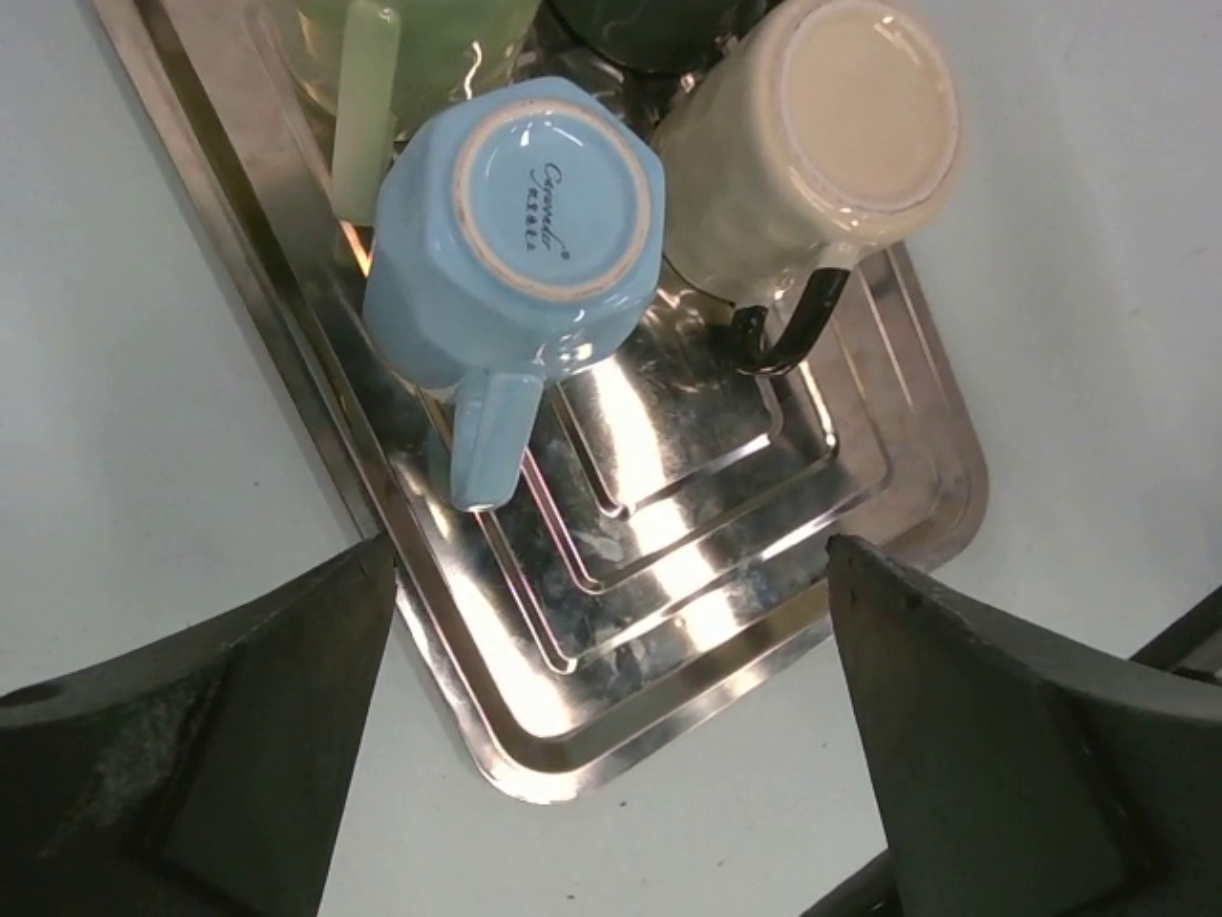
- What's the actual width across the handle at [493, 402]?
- 22 millimeters.
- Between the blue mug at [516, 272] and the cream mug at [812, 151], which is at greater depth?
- The cream mug.
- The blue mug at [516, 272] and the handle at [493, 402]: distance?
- 43 millimeters.
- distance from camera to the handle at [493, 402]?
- 202 millimeters.
